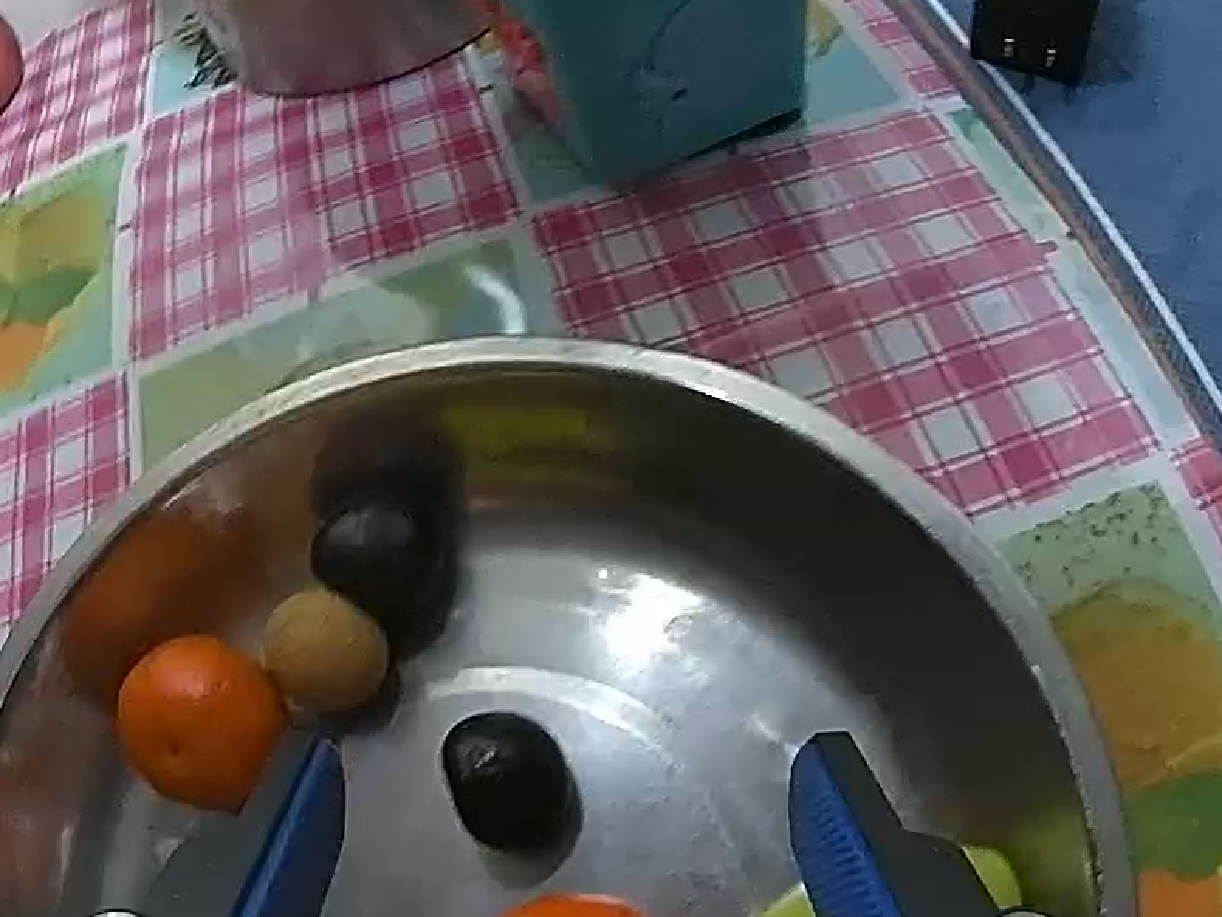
Tell me the distance between the camera and the brown fruit @ (327, 657). (in centimeters) Leave out the unit.
18.5
The brown fruit @ (327, 657) — how wide is it in reality? (in centimeters) Leave out the unit.
2.7
In this picture, how far from the camera is the steel bowl? (in centimeters) Leave out the unit.
19.3
